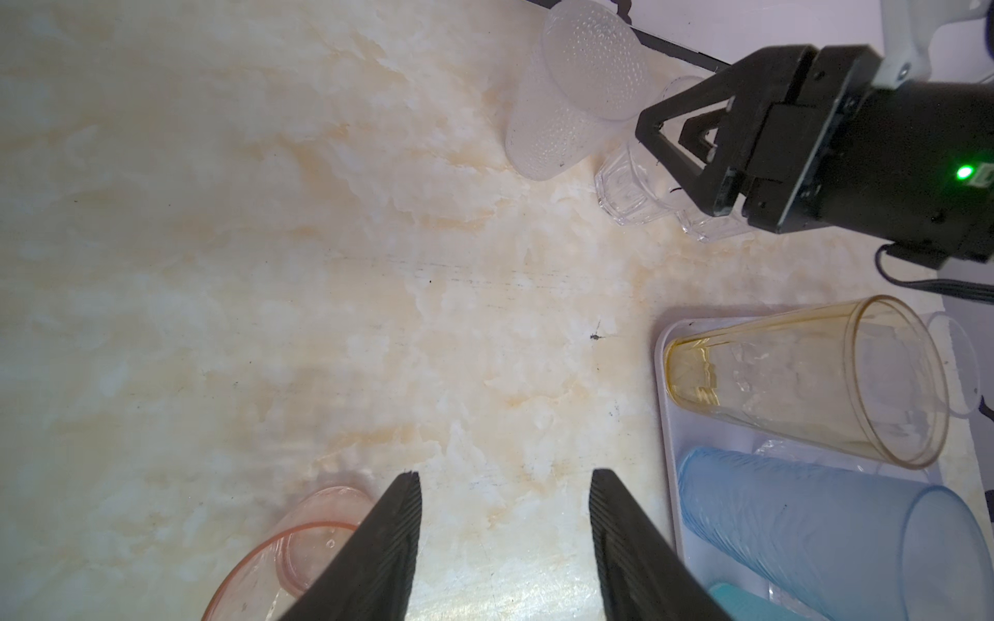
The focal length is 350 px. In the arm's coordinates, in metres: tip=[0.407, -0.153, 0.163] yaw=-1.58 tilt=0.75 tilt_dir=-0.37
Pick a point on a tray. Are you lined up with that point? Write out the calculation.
Tray: at (691, 430)
Where the gripper would land if lowered straight down: (428, 426)
Offset right in the image: about 0.226 m
Offset up in the image: about -0.012 m
Image right, in the arm's axes = (cos(yaw), sin(yaw)) = (cos(-1.58), sin(-1.58)) = (-0.009, -1.000)
Image up, in the arm's axes = (-sin(yaw), cos(yaw)) = (1.000, -0.009)
Move = offset right * image right + offset up * image up = 0.226 * (-0.009, -1.000) + (-0.012) * (1.000, -0.009) = (-0.014, -0.226) m
New position = tip + move = (0.407, -0.153) + (-0.014, -0.226) = (0.393, -0.379) m
Distance to move = sqrt((-0.014)^2 + (-0.226)^2) = 0.226 m
Lined up (within 0.02 m)? 0.226 >= 0.02, so no
